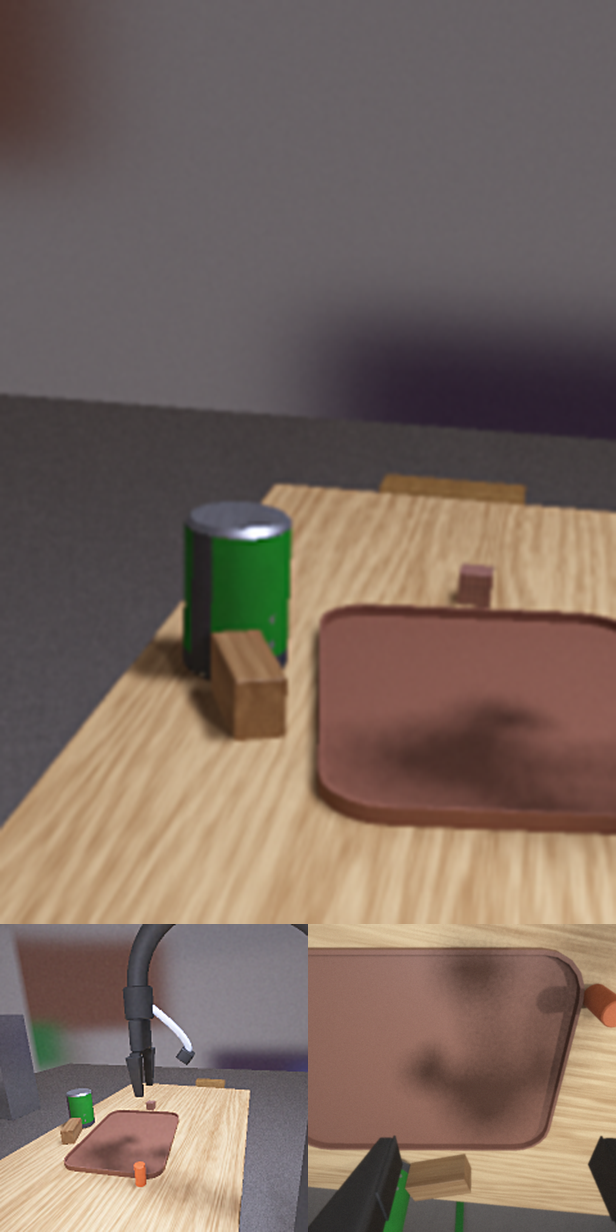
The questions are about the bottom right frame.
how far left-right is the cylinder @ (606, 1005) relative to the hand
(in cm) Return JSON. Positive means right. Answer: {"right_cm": 9.0}
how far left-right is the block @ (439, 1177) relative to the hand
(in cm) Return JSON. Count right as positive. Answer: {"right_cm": -5.2}
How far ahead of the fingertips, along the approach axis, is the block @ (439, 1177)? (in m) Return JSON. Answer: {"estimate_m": 0.129}
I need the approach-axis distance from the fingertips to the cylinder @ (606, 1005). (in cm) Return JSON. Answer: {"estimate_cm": 11.9}
